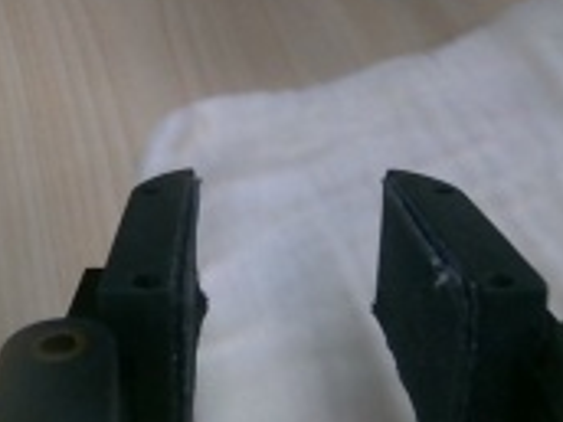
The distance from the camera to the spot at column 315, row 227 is 15.8 cm.
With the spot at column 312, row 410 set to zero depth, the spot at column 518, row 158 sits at 2.1 cm.
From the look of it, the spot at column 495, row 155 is 16.2 cm from the camera.
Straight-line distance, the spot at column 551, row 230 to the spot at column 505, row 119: 2.9 cm.
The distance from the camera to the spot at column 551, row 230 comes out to 15.2 cm.
